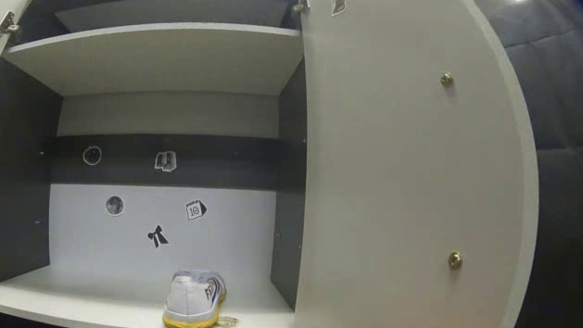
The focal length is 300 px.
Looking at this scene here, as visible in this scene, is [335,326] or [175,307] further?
[175,307]

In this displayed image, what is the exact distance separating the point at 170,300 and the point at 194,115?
0.433 m

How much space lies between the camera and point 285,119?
0.573 meters

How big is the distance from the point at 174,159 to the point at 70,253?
12.64 inches

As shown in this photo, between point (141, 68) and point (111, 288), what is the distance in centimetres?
44.9

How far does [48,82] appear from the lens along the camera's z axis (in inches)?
16.89

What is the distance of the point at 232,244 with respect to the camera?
56.5 centimetres

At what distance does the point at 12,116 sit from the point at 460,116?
579mm

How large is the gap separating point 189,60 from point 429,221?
46.7 centimetres

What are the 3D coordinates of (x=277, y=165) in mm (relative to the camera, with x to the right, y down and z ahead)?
(-28, 3, 617)

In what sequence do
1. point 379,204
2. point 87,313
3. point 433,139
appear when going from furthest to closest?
1. point 87,313
2. point 379,204
3. point 433,139

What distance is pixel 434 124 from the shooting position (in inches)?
5.80

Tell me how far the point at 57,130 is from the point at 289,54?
50.7 cm

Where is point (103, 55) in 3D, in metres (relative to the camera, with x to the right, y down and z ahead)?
(-0.289, -0.228, 0.395)

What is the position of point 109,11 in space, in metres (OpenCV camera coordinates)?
(-0.328, -0.384, 0.451)

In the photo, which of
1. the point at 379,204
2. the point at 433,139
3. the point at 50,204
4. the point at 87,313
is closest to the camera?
the point at 433,139

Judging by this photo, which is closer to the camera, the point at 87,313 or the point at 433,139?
the point at 433,139

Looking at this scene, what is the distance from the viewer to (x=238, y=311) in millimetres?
362

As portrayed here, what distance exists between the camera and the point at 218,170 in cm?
58.3

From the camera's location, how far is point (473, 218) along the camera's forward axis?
0.113 m

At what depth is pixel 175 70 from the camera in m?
0.498

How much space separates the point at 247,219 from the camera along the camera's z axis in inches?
22.95
